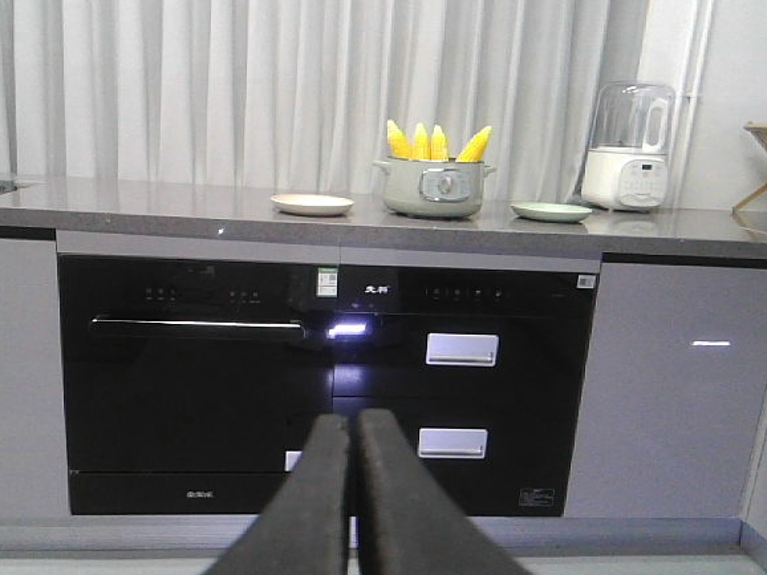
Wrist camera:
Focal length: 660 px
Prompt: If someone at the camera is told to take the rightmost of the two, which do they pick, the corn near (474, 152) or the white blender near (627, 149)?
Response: the white blender

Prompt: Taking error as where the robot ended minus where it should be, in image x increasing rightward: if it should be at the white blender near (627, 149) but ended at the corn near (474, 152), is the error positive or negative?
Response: negative

